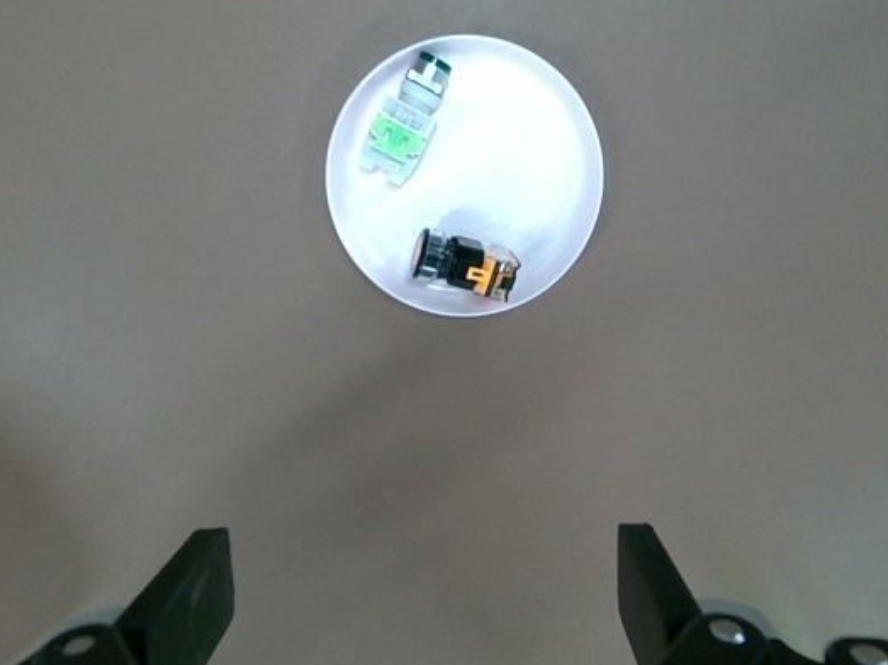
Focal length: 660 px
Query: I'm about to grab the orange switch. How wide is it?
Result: 32mm
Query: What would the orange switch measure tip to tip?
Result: 69mm
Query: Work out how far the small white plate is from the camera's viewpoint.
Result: 445mm
